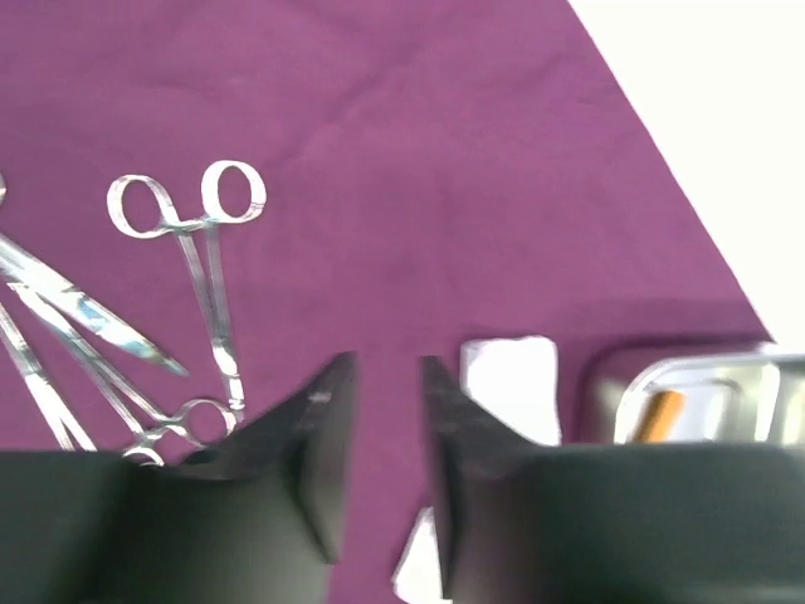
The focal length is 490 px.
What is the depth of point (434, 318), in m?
0.265
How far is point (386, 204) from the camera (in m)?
0.247
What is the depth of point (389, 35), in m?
0.232
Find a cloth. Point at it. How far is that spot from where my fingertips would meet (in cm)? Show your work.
Where the fingertips would meet: pixel (386, 362), depth ~ 14.9 cm
Cloth: pixel (466, 175), depth ~ 25.3 cm
Forward = object depth - fingertip depth = 25.3 - 14.9 = 10.4 cm
Right of the fingertips ~ 3.7 cm
Down from the fingertips ~ -8.5 cm
Total distance = sqrt(forward**2 + right**2 + down**2) = sqrt(10.4**2 + 3.7**2 + (-8.5)**2) = 13.9 cm
